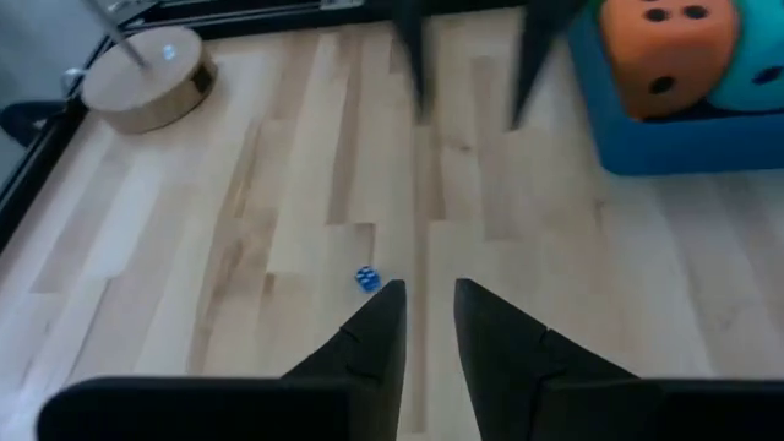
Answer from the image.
### Project the centers of the tiny blue die at 365,278 and the orange-red die at 668,48 onto the image's horizontal axis. Which end of the resulting interval, right or left, comes from the tiny blue die at 365,278?
Left.

### If this image were spun half a turn, would the gripper appear left of the orange-red die at 668,48?
No.

